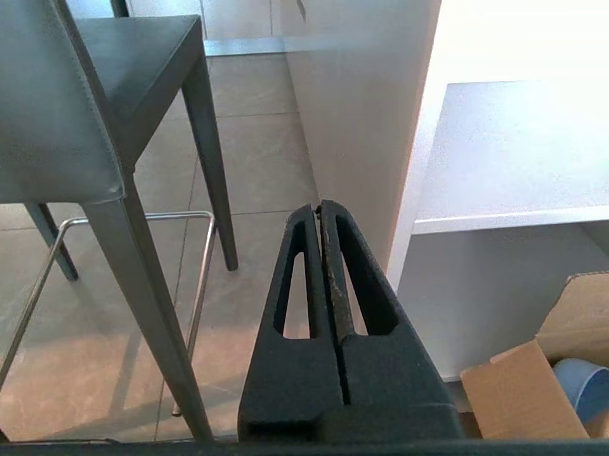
Seen from the camera, of pixel (434, 109) and pixel (68, 119) the further one is pixel (434, 109).
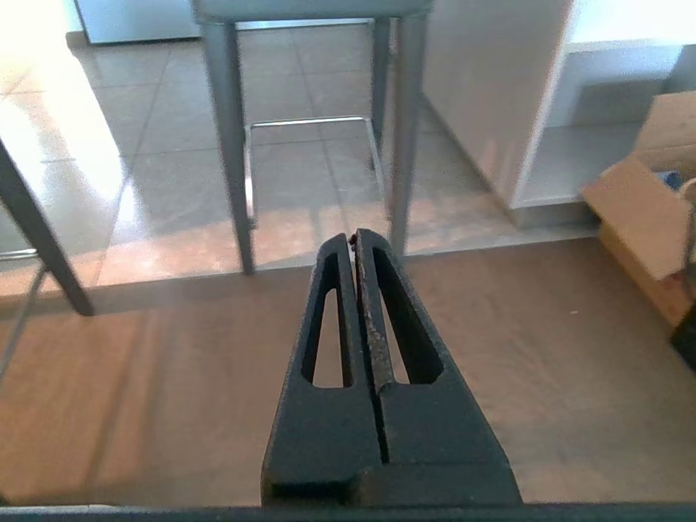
Seen from the camera, of pixel (438, 133) and pixel (615, 56) the further one is pixel (438, 133).
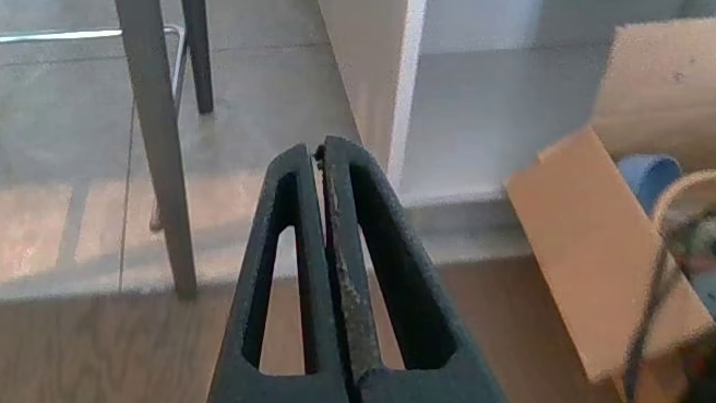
Seen from the camera, of pixel (157, 344) and pixel (591, 93) the further one is pixel (591, 93).
